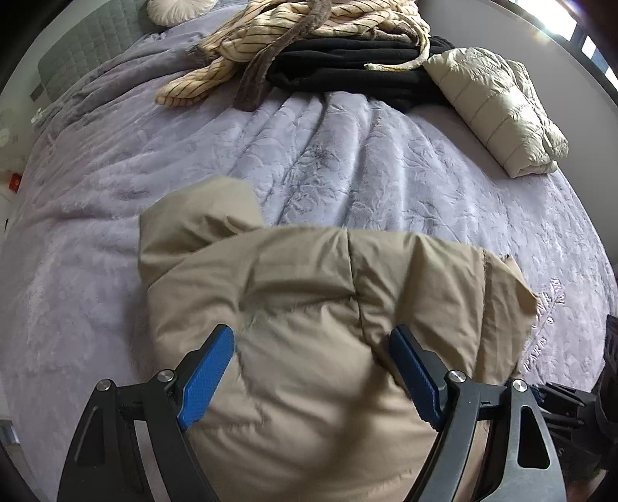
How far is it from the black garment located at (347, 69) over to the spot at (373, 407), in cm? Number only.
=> 42.2
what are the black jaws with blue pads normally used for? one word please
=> gripping
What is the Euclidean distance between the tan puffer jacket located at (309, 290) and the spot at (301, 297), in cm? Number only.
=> 0.6
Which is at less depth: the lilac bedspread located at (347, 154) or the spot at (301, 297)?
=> spot at (301, 297)
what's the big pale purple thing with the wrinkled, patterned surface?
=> it looks like a bedspread covering a bed.
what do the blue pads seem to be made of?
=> rubber or soft plastic
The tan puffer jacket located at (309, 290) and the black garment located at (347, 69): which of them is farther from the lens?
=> black garment
